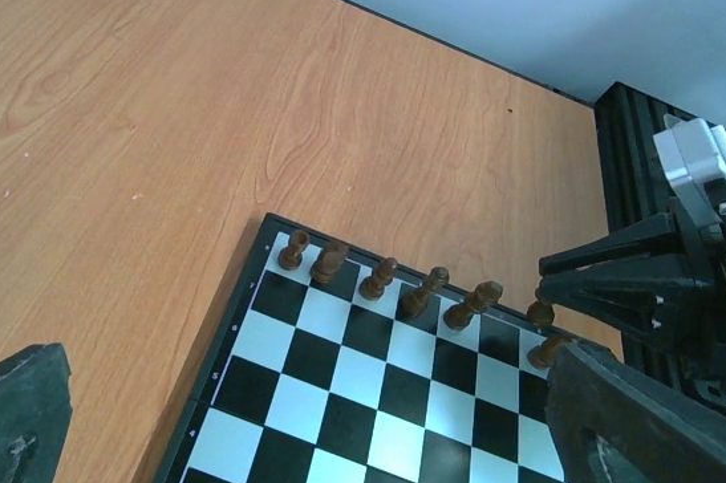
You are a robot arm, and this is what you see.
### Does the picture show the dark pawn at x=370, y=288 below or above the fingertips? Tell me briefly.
In the picture, the dark pawn at x=370, y=288 is above the fingertips.

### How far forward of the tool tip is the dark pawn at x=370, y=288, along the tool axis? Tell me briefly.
Close to 8.7 inches.

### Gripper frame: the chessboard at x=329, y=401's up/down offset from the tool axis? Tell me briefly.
Should be 6.9 inches down.

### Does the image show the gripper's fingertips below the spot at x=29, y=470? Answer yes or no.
No.

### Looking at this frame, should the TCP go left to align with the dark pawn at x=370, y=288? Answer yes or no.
No.

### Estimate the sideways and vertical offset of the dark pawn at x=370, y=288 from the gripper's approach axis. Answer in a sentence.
It's 1.7 inches right and 5.4 inches down in the gripper's frame.

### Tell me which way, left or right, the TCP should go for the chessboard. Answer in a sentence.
I'd say right.

